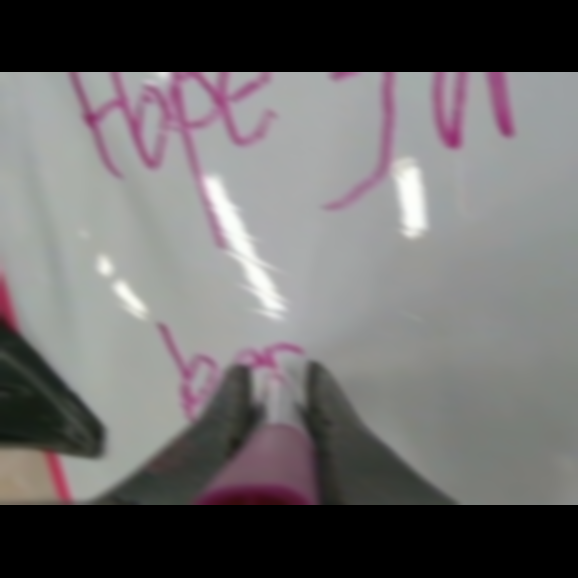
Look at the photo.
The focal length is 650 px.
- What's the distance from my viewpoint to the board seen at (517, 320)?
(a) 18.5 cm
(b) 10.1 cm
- a
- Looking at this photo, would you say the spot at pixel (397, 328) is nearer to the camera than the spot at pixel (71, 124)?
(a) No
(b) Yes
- b
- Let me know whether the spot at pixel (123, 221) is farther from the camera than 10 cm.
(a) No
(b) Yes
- b
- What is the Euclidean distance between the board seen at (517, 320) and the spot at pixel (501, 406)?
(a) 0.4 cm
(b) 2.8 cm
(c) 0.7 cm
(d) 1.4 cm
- b
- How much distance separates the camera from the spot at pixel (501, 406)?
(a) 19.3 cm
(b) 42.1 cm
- a
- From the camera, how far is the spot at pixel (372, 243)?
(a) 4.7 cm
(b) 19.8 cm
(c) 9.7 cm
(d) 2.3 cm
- b
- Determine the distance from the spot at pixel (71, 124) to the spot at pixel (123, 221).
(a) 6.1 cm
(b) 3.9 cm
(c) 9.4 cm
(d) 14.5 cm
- b
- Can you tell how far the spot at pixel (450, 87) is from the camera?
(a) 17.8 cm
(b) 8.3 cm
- a
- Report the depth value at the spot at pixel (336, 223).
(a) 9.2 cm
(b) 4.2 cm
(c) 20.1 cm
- c
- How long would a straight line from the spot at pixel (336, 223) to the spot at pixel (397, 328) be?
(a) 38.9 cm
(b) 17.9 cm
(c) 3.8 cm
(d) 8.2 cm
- c
